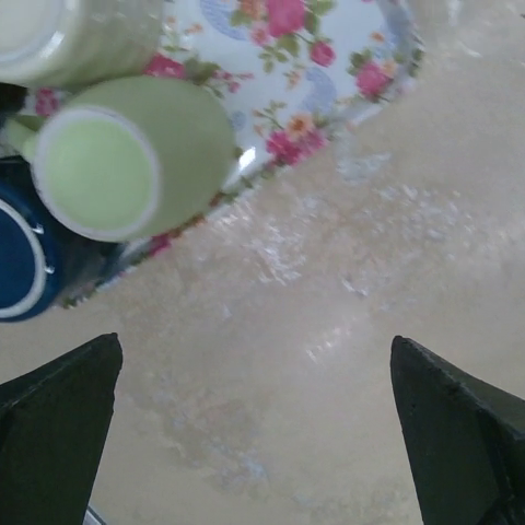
### How far should the hand move laterally to line up with the tray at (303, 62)?
Right by 2.2 centimeters.

### Lateral offset direction of the cream mug at (69, 44) relative to the TCP: left or right?
Left.

### From the wrist camera view, is the green mug at (129, 155) on the gripper's left side?
Yes.

### How far are you from the dark blue mug at (8, 263)? Measure from the fingertips.
Roughly 16.0 centimeters.

